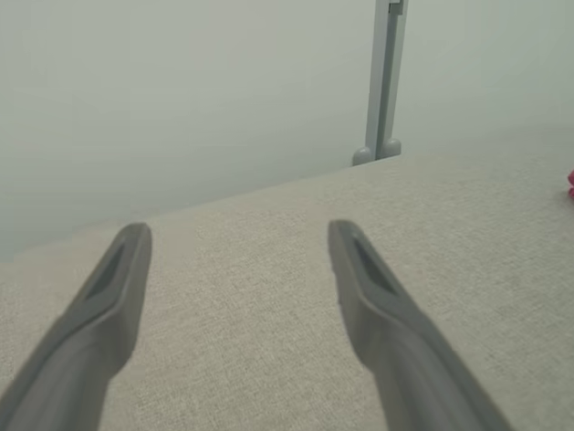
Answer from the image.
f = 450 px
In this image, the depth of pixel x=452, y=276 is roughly 31.3 centimeters.
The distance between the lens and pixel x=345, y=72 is 77.0 centimeters.
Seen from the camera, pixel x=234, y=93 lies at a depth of 69.3 centimeters.
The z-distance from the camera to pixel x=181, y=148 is 69.2 centimeters.
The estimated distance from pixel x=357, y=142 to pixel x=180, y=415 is 70.0 centimeters.
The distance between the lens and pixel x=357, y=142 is 85.4 centimeters.
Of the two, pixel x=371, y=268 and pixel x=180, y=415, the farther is pixel x=180, y=415.
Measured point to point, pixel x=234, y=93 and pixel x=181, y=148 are 12.0 centimeters apart.
